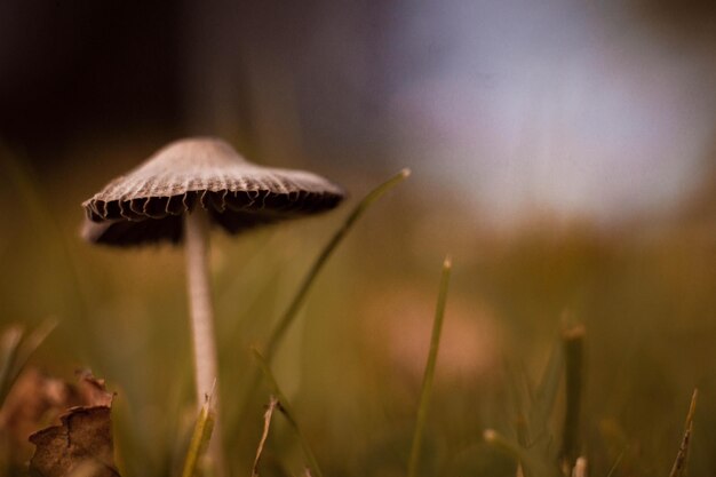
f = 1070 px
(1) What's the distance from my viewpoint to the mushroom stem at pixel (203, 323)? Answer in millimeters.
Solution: Roughly 115 mm from the viewpoint.
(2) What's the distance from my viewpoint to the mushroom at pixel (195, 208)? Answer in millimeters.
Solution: Roughly 115 mm from the viewpoint.
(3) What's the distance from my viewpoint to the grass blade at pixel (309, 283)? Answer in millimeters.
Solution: Roughly 122 mm from the viewpoint.
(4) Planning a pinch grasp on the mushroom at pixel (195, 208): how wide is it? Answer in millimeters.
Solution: The mushroom at pixel (195, 208): about 25 mm.
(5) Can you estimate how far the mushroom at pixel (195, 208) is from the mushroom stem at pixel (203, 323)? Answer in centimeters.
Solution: roughly 1.2 cm
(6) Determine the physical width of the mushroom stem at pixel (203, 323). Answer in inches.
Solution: roughly 0.1 in
